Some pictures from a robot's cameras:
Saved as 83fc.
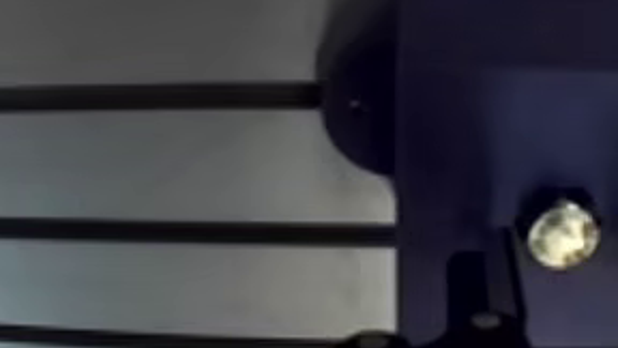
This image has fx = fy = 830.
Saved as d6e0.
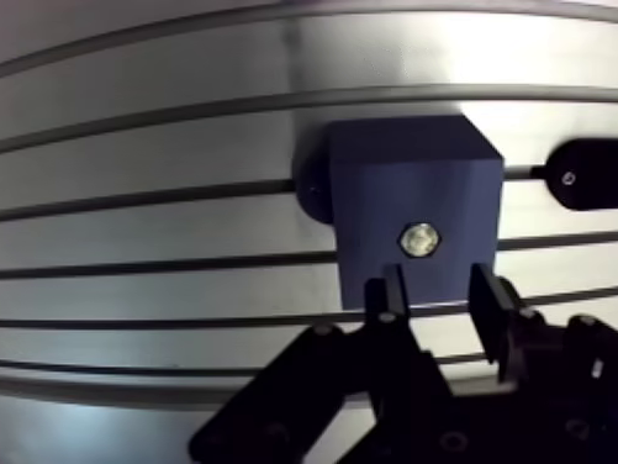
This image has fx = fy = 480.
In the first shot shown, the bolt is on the right.
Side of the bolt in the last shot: right.
